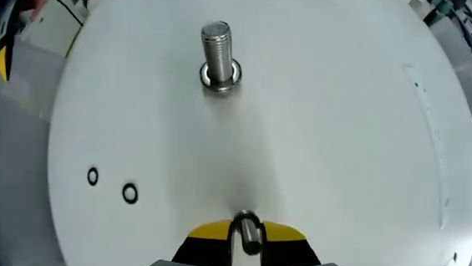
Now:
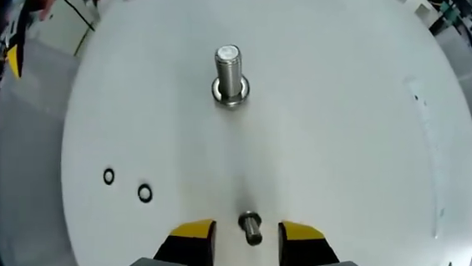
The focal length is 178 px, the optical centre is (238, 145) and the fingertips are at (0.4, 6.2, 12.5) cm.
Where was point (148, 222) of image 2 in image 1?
[134, 224]
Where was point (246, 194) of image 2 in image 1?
[240, 191]
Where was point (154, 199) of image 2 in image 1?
[140, 199]
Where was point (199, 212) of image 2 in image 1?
[190, 213]
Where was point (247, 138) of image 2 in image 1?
[240, 128]
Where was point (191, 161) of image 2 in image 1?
[179, 156]
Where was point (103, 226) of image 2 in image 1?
[90, 230]
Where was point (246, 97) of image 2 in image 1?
[237, 82]
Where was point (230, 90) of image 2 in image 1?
[221, 74]
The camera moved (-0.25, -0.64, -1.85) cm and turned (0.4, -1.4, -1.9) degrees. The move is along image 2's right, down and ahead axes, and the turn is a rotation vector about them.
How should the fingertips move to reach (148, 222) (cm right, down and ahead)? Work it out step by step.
Match in image 1: (134, 224)
Lens distortion: too large to triangulate
Depth ≈ 14.9 cm
Right of the camera ≈ -9.0 cm
Down from the camera ≈ 7.6 cm
From the fingertips = (right, down, depth) − fingertips = (-9.0, 7.6, 14.9) − (0.4, 6.2, 12.5) = (-9.4, 1.4, 2.4) cm
If I closed now, would that point be between the fingertips? no
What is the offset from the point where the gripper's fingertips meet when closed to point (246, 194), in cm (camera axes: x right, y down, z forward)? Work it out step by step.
Match in image 1: (240, 191)
Lens distortion: small
Corrected for the turn = (240, 191) rotated by (-0.4, 1.4, 1.9) degrees = (243, 192)
Parallax in x = 243 − 246 = -3 px, too small to triangulate
Depth ≈ 15.6 cm
Right of the camera = (x − centre x) × depth / focal length = (246 − 238) × 15.6 / 178 = 0.7 cm
Down from the camera = (y − centre y) × depth / focal length = (194 − 145) × 15.6 / 178 = 4.3 cm
From the fingertips = (right, down, depth) − fingertips = (0.7, 4.3, 15.6) − (0.4, 6.2, 12.5) = (0.3, -1.9, 3.1) cm
If I closed now, would that point be between the fingertips? no
